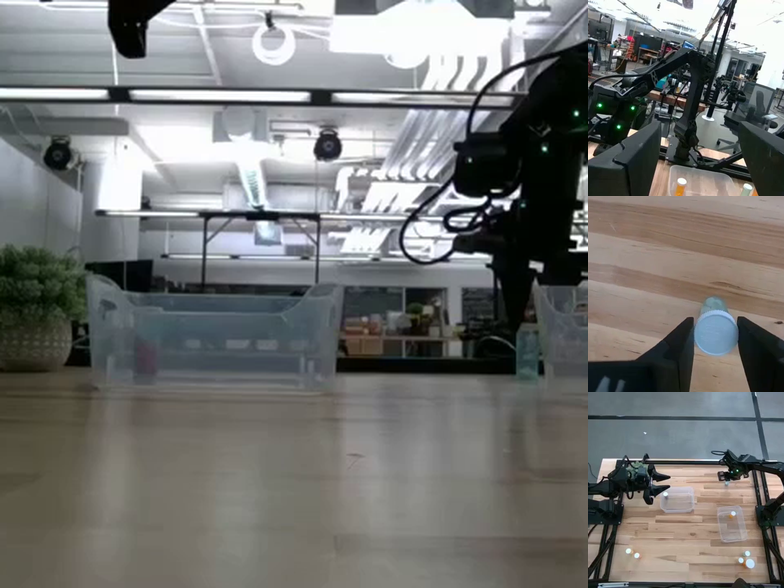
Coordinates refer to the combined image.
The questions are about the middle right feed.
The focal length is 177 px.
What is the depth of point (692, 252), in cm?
15.8
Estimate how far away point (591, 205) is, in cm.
15.8
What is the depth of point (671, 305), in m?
0.168
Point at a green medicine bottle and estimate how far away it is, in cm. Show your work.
Pixel: (715, 329)
Edges: (695, 326), (736, 326)
Apparent size = 736 − 695 = 41 px
Actual size ≈ 2.2 cm
Depth = focal length × actual size ÷ apparent size = 177 × 2.2 ÷ 41 = 9.5 cm
